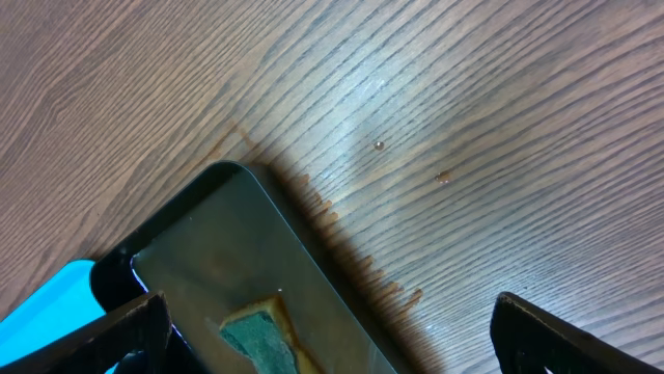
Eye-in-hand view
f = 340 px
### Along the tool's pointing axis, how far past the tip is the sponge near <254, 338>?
0.118m

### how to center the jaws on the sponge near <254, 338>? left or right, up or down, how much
left by 0.059m, down by 0.147m

